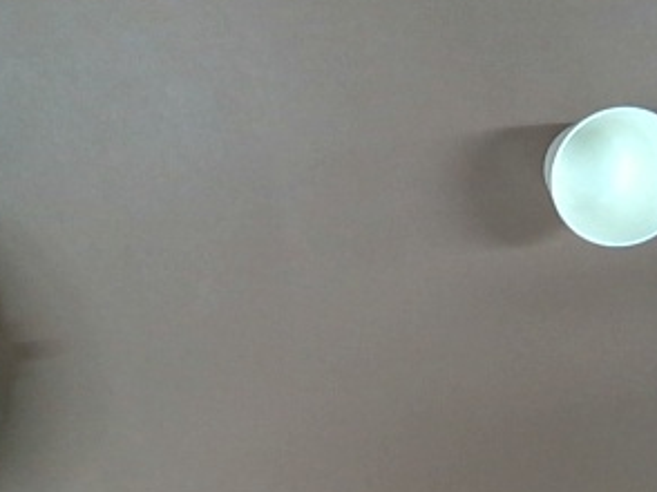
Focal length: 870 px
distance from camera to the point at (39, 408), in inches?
23.6 inches
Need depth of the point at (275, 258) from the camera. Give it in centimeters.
57.1 centimeters
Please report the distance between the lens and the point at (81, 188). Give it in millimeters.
573 millimeters
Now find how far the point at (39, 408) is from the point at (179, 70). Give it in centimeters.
24.6 centimeters
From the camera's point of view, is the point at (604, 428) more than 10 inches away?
yes
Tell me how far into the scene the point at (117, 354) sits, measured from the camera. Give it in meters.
0.589 meters
